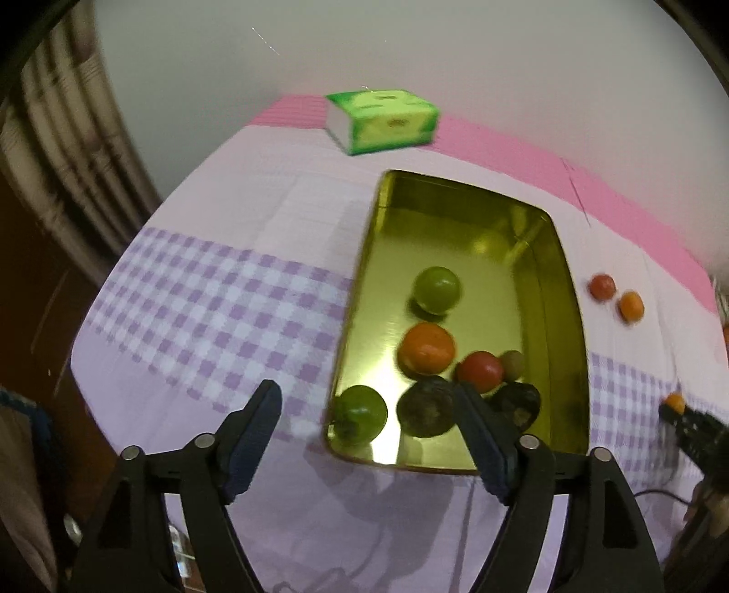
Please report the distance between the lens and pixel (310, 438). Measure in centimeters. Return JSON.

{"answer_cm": 17.2}

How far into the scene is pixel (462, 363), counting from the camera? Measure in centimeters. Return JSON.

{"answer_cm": 18.6}

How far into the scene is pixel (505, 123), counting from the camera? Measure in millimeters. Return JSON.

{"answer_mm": 377}

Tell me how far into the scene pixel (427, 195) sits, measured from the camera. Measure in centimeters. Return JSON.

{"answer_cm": 25.3}

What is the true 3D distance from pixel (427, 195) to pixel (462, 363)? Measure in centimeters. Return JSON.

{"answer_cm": 16.3}

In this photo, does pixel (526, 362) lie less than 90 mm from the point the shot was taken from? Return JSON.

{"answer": false}

